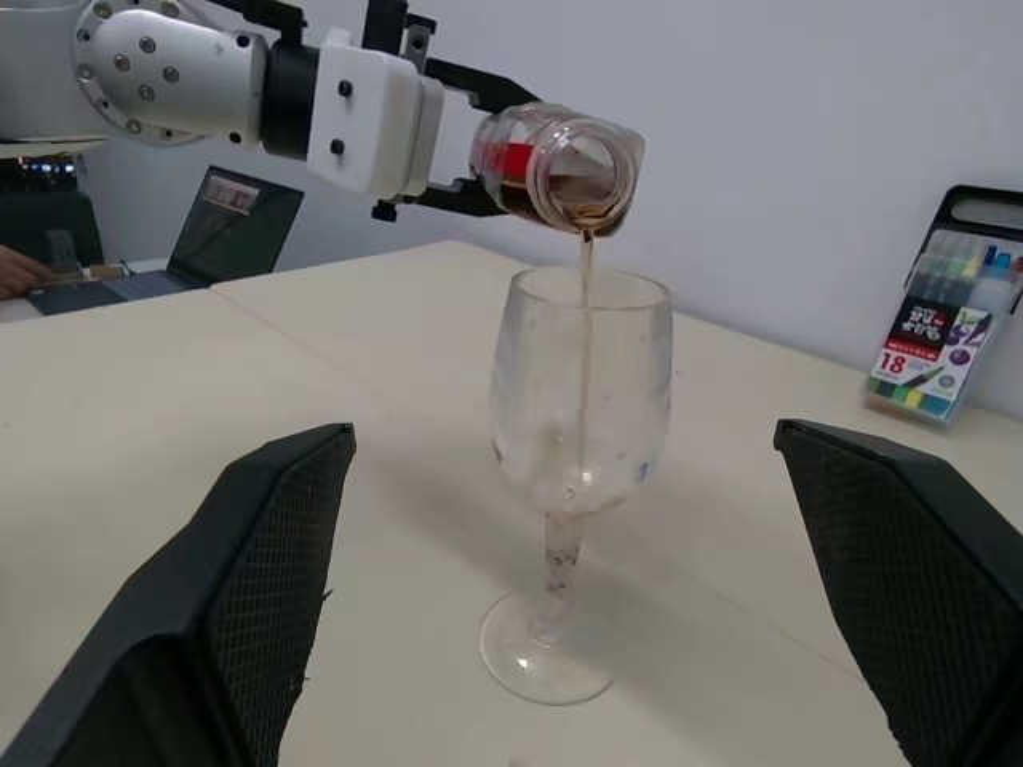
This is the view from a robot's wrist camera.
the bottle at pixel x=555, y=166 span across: 1.6 inches.
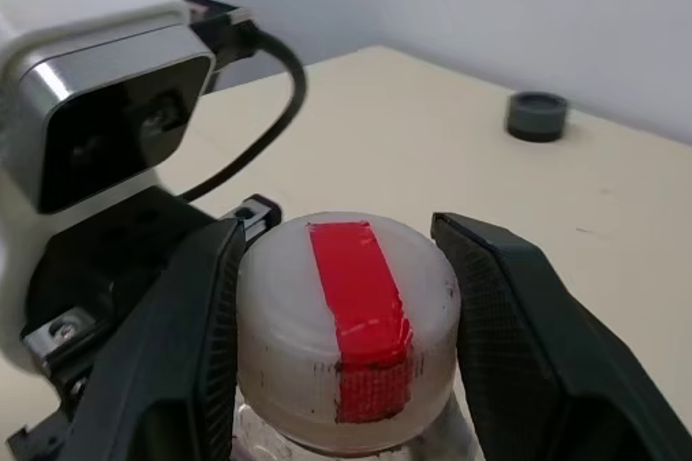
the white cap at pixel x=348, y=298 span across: 1.3 inches.
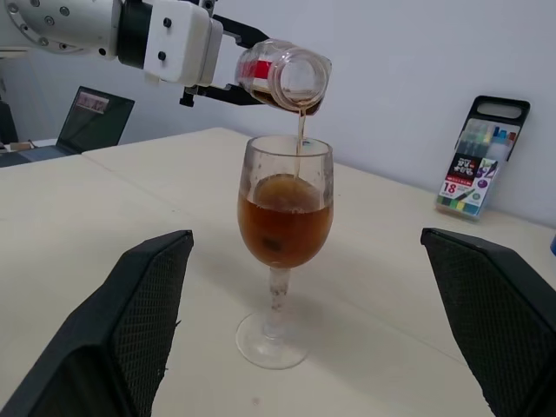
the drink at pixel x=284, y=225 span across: 2.5 inches.
